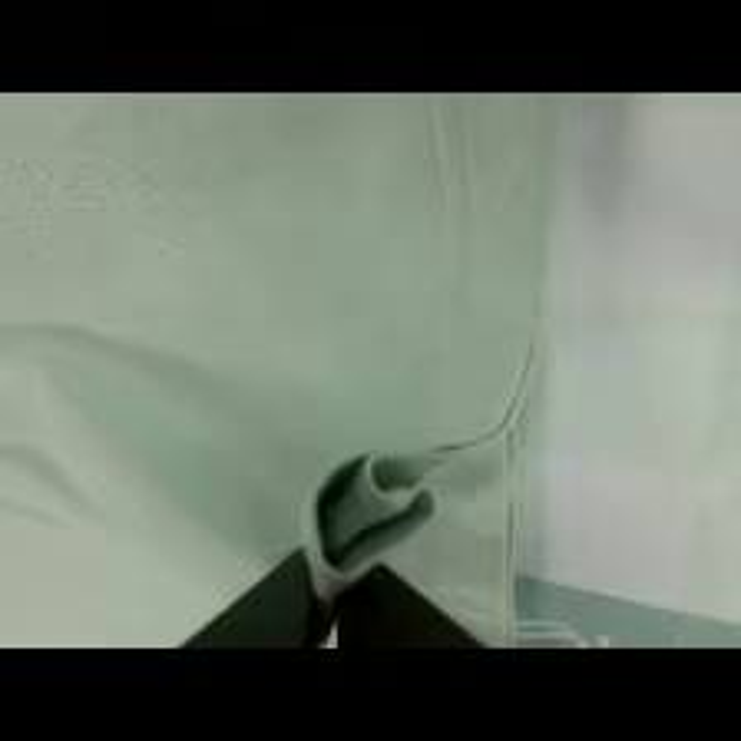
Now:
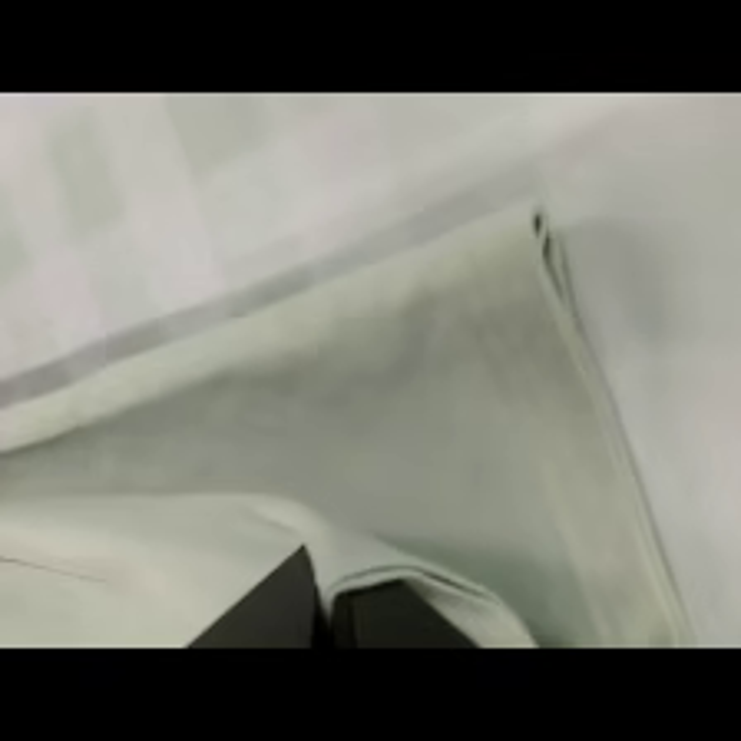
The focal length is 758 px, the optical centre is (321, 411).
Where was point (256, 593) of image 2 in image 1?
on the gripper
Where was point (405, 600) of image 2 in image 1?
on the gripper
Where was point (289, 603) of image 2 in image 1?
on the gripper
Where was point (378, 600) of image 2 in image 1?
on the gripper
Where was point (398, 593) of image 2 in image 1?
on the gripper
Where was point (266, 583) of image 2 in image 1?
on the gripper
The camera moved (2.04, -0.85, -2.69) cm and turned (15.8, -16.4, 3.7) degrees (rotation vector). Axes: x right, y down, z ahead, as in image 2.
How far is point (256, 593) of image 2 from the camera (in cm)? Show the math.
Match in image 1: it moves with the camera, so can't triangulate
Depth by eye: about 15.5 cm
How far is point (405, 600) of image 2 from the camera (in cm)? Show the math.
Match in image 1: it moves with the camera, so can't triangulate
Depth by eye: about 15.2 cm
